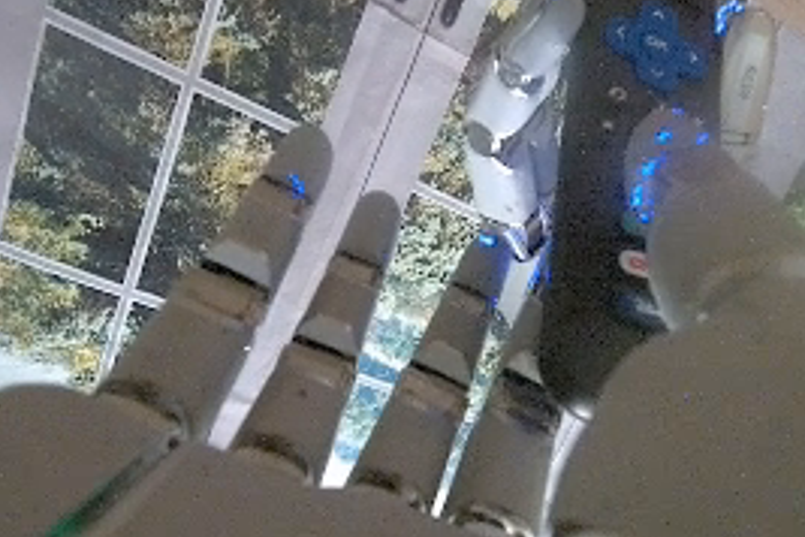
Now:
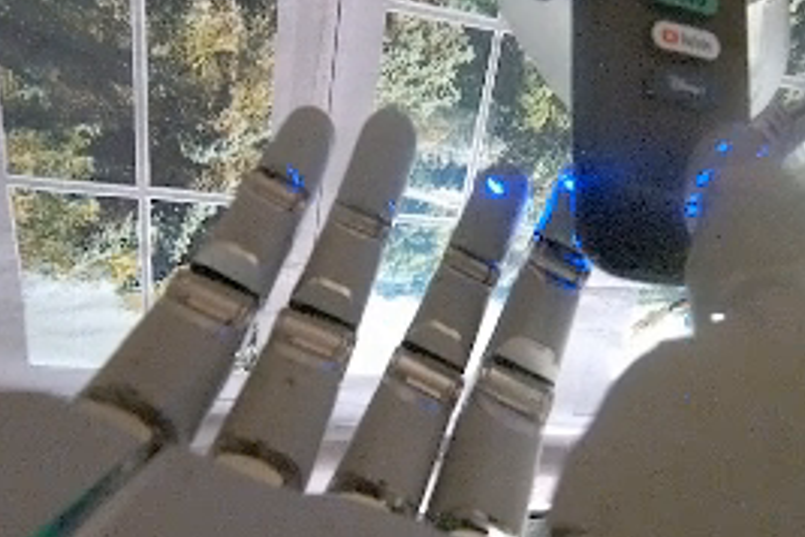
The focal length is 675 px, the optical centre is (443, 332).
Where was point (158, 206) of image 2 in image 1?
[138, 309]
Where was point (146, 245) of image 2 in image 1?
[113, 343]
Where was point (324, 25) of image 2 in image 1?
[348, 188]
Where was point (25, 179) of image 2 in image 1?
[13, 249]
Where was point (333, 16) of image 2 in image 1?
[359, 183]
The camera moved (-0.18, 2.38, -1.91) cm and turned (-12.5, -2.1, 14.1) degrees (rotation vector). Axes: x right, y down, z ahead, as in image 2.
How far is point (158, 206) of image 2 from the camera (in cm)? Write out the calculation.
Match in image 1: (138, 309)
Lens distortion: small, but non-square pixels can throw off triangulation
Depth ≈ 68.1 cm
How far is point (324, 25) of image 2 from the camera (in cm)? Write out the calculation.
Match in image 1: (348, 188)
Lens distortion: small, but non-square pixels can throw off triangulation
Depth ≈ 63.5 cm
